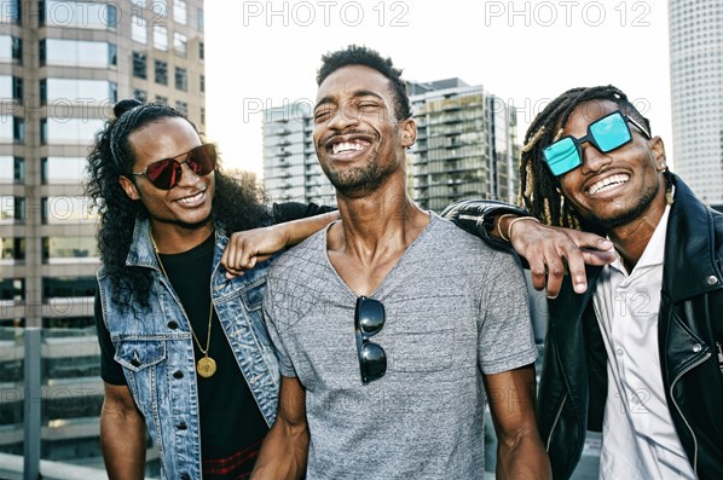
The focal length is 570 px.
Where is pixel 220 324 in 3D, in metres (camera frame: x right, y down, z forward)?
(-0.62, 0.37, 2.48)

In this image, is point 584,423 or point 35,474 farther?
point 35,474

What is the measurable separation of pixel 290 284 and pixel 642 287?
136cm

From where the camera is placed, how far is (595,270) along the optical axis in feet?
7.38

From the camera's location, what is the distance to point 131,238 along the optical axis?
106 inches

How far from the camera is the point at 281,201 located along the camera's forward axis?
3027mm

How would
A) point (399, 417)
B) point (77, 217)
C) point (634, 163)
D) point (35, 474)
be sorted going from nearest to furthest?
1. point (399, 417)
2. point (634, 163)
3. point (35, 474)
4. point (77, 217)

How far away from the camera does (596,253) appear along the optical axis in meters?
1.67

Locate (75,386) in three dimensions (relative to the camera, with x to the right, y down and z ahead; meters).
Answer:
(-2.56, 1.31, 5.09)

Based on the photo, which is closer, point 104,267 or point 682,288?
point 682,288

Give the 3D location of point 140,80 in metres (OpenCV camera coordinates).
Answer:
(-17.69, -12.79, 45.47)

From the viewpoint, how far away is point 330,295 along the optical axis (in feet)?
6.62

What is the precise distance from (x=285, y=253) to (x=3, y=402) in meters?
4.70

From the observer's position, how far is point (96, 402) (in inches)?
215

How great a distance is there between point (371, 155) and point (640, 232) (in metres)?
1.12

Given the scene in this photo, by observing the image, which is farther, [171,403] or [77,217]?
[77,217]

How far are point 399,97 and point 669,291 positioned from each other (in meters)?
1.24

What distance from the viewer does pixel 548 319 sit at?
2326 mm

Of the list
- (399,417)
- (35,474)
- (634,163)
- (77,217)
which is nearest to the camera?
(399,417)

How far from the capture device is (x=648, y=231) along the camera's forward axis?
2.24m

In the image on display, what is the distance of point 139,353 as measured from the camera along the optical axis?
8.11 feet

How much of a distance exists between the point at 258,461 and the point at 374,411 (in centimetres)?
57

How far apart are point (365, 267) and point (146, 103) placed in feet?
4.78
